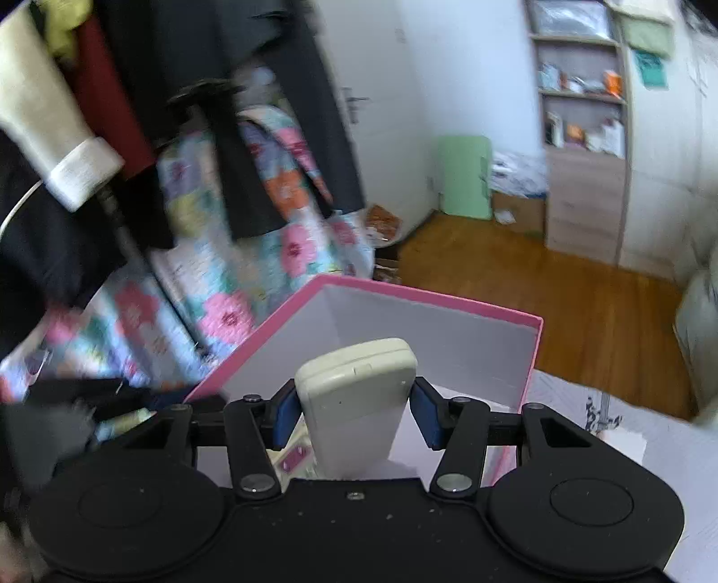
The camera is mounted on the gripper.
Q: I'd like to know which is nearer the camera: the surface at (269, 386) or the surface at (428, 423).
[1] the surface at (269, 386)
[2] the surface at (428, 423)
A: 2
Q: distance from camera to the surface at (523, 182)?
[1] 172.2 cm
[2] 70.0 cm
[3] 109.8 cm
[4] 44.6 cm
A: 1
Q: Is the surface at (204, 250) more distant from the camera than 40 cm?
[1] No
[2] Yes
A: 2
Q: With the surface at (291, 158) as zero, what's the depth of the surface at (370, 47)?
[1] 51.2 cm
[2] 154.1 cm
[3] 267.3 cm
[4] 88.8 cm
A: 1
Q: Say the depth of the surface at (322, 238).
[1] 61.5 cm
[2] 18.9 cm
[3] 34.1 cm
[4] 111.0 cm
A: 4
